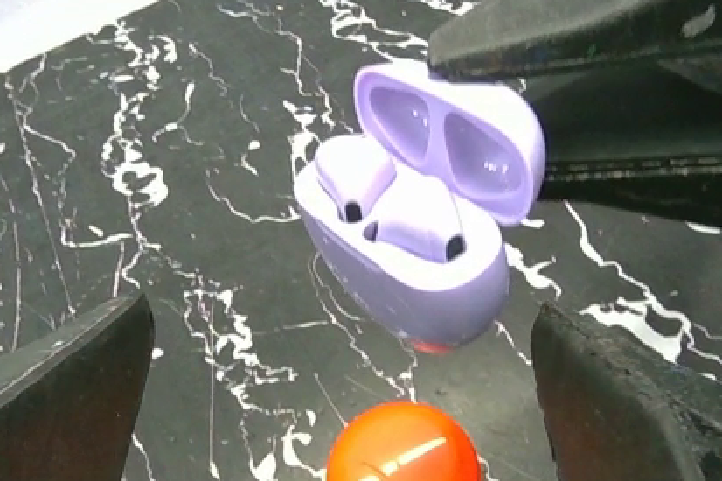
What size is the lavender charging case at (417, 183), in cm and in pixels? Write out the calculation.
True size ≈ 4.5 cm
Edge pixels: (377, 318), (448, 82)
Size in the image = √((448 - 377)² + (318 - 82)²) = 246 px
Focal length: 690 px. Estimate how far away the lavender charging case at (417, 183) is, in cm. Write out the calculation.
Depth = focal length · true size / size in the image = 690 · 4.5 / 246 = 12.6 cm
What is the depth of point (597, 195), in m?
0.14
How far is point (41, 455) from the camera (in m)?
0.10
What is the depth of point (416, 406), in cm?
22.6
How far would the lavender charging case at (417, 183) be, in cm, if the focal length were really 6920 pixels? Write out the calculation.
Depth = focal length · true size / size in the image = 6920 · 4.5 / 246 = 126.6 cm
